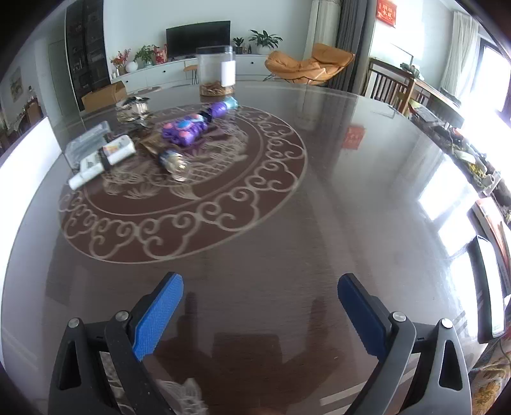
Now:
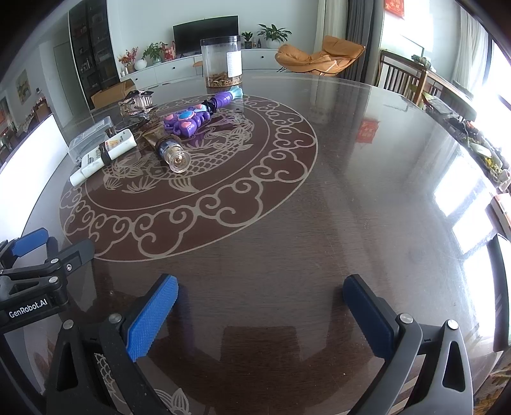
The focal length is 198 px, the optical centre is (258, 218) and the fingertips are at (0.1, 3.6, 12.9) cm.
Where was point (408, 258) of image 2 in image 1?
[391, 258]
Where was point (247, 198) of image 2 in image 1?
[244, 206]
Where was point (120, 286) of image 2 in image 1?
[126, 286]
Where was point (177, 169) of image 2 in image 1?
[178, 177]
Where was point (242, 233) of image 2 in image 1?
[241, 237]
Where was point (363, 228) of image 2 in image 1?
[348, 231]
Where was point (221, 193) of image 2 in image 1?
[220, 201]
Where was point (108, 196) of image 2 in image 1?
[110, 201]
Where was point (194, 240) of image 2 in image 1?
[197, 243]
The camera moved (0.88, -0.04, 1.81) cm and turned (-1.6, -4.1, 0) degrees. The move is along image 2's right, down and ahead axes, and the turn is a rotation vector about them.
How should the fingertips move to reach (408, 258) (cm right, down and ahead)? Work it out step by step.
Same point in image 1: (391, 258)
Lens distortion: too large to triangulate
Depth by eye ≈ 12.2 cm
Right of the camera ≈ 12.1 cm
Down from the camera ≈ 3.2 cm
From the fingertips = (right, down, depth) - fingertips = (12.1, 3.2, 12.2) - (0.1, 3.6, 12.9) = (12.0, -0.4, -0.7) cm
Would the fingertips close on that exact spot? no
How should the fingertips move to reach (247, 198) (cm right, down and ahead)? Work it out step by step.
Same point in image 1: (244, 206)
Lens distortion: small
Corrected for the turn = (244, 206) rotated by (1.6, 4.1, 0) degrees = (258, 200)
Parallax in x = 258 - 247 = 11 px
Pixels from centre = 258 - 258 = 0 px
Depth = (focal length * move right - pixels from centre * move ahead) / parallax = (198 * 0.88 - 0 * 1.81) / 11 = (174.24 - 0) / 11 = 174.24 / 11 = 15.8 cm
Right of the camera = (x - centre x) * depth / focal length = (247 - 258) * 15.8 / 198 = -0.9 cm
Down from the camera = (y - centre y) * depth / focal length = (198 - 218) * 15.8 / 198 = -1.6 cm
From the fingertips = (right, down, depth) - fingertips = (-0.9, -1.6, 15.8) - (0.1, 3.6, 12.9) = (-1.0, -5.2, 2.9) cm
Would the fingertips close on that exact spot? no
